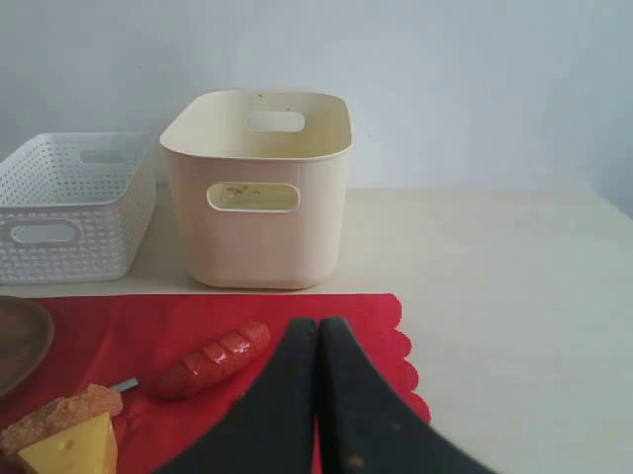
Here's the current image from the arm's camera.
### To approach the red sausage, should a gripper at the image's centre head left or right in the picture?
left

### On which side should I place a label so it stays clear of the red sausage, right or left?
right

